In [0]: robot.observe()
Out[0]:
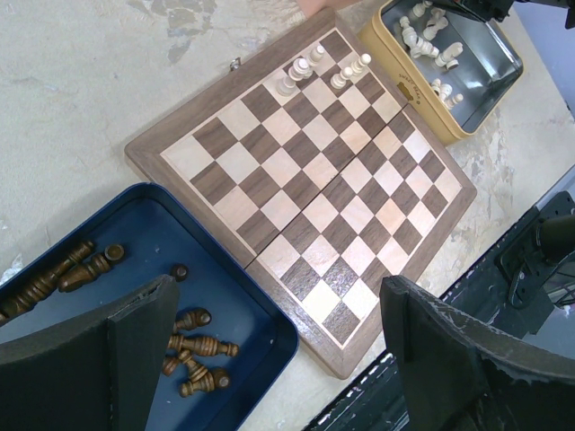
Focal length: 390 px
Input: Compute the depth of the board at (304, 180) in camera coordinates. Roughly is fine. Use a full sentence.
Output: In camera coordinates, the board at (304, 180) has a depth of 15 inches.
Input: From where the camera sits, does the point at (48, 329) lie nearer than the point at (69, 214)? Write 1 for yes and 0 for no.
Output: 1
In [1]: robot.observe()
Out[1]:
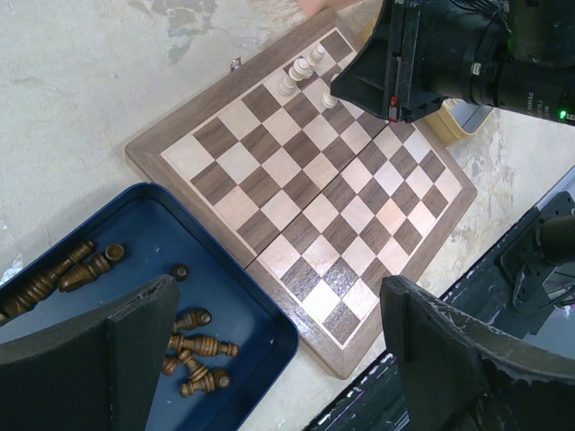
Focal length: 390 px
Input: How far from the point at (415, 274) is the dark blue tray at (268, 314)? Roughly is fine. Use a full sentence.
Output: From the dark blue tray at (268, 314) to the point at (415, 274) it is 7 inches.
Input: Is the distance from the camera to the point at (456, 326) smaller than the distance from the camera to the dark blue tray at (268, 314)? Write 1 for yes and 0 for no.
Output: 1
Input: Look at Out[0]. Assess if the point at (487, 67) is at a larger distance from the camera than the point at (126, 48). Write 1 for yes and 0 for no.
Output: 1
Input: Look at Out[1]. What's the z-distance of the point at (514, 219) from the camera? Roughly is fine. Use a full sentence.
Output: Relative to the camera, the point at (514, 219) sits at a depth of 21 inches.
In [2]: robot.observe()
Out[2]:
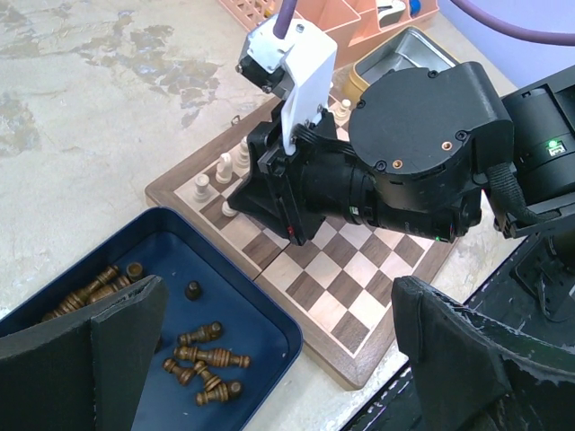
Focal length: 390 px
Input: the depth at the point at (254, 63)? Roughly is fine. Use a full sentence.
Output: From where the picture was taken, the point at (254, 63) is about 9 inches away.
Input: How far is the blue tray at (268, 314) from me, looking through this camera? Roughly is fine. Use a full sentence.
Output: Along the camera's viewing axis, the blue tray at (268, 314) is 15 inches out.
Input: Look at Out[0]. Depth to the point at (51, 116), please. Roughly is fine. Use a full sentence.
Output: The point at (51, 116) lies at roughly 13 inches from the camera.
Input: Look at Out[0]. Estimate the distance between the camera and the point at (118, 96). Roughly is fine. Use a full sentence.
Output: Relative to the camera, the point at (118, 96) sits at a depth of 14 inches.
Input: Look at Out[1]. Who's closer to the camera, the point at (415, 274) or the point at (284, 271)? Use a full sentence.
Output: Of the point at (415, 274) and the point at (284, 271), the lower depth value goes to the point at (284, 271).
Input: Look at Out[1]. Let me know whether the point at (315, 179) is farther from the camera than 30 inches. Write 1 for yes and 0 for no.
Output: 0
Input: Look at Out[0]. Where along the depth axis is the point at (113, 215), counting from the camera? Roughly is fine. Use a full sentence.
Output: The camera's distance to the point at (113, 215) comes out to 13 inches.
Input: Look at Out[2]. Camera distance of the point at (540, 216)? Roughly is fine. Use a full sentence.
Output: In camera coordinates, the point at (540, 216) has a depth of 8 inches.
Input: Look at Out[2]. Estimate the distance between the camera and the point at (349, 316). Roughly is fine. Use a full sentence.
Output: Looking through the camera, the point at (349, 316) is about 15 inches away.
